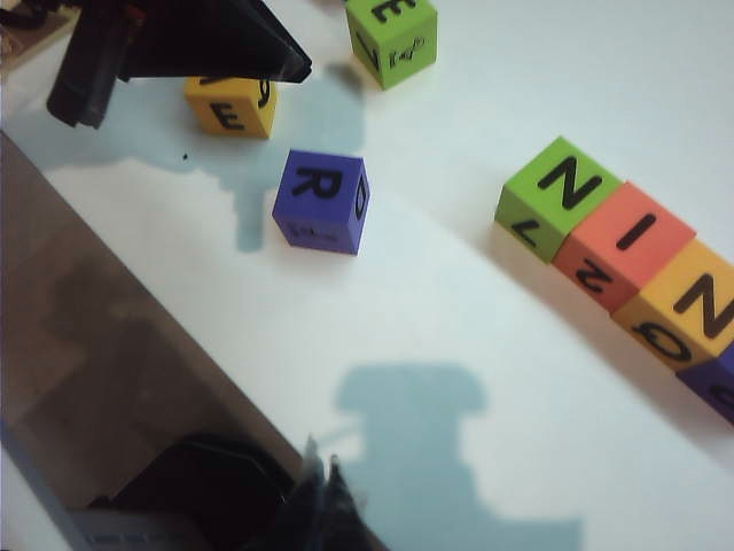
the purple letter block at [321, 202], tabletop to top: 4.9 centimeters
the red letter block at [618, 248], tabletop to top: 5.0 centimeters
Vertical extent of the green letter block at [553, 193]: 5.0 centimeters
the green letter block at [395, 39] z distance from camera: 38.1 centimeters
